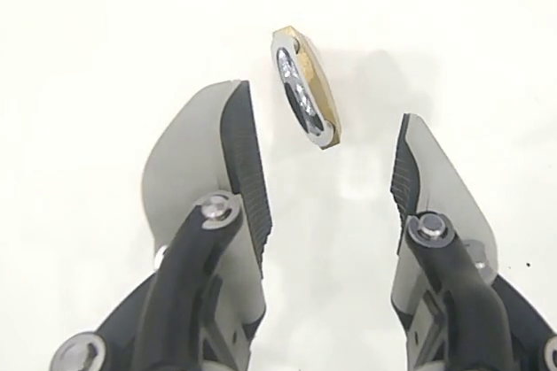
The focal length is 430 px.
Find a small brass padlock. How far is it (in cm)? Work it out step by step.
Pixel: (303, 82)
Opposite edges: (283, 27), (330, 147)
Apparent size = sqrt((330 - 283)^2 + (147 - 27)^2) = 129 px
Real size ≈ 4.1 cm
Depth = focal length * real size / apparent size = 430 * 4.1 / 129 = 13.7 cm
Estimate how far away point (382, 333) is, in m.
0.198
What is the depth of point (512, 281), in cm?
19.1
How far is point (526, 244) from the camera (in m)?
0.189
